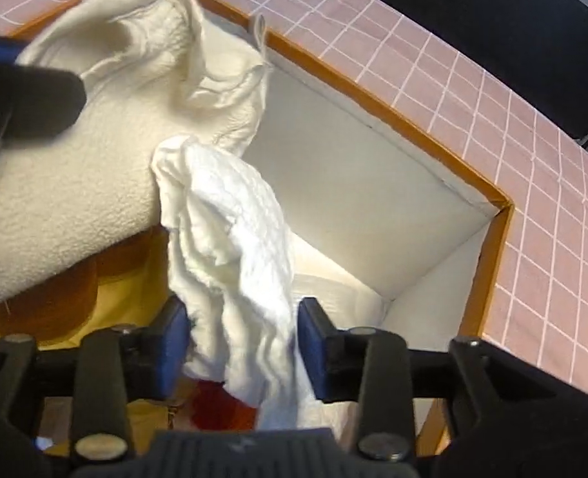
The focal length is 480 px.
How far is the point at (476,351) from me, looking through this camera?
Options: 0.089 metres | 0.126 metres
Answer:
0.089 metres
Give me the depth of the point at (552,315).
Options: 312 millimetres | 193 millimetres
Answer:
312 millimetres
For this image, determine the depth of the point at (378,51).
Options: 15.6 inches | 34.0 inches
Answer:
15.6 inches
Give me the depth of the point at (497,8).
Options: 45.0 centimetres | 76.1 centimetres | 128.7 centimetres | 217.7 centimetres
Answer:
45.0 centimetres
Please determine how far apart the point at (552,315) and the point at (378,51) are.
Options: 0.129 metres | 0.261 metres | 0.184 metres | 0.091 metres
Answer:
0.261 metres
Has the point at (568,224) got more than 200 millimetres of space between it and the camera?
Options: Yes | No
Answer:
Yes
